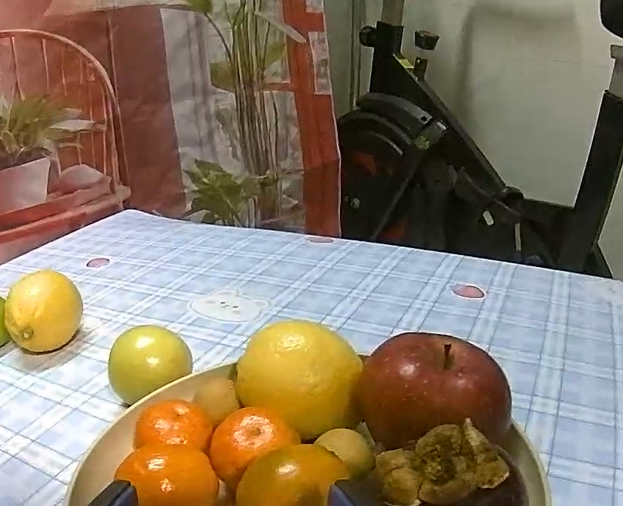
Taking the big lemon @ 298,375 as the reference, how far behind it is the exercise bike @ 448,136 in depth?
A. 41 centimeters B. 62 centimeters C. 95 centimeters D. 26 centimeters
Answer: C
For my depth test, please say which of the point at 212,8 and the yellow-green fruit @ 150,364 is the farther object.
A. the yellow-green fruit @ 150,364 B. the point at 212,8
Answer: B
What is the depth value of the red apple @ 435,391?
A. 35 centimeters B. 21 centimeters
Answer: B
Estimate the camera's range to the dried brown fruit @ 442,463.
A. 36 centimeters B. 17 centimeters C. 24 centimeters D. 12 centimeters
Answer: B
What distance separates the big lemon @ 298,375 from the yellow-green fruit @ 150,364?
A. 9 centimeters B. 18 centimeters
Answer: A
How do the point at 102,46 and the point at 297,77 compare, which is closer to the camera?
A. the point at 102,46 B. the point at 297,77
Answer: A
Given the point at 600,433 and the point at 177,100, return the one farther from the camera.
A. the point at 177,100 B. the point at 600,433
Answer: A
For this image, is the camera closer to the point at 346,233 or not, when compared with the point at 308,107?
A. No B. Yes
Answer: A
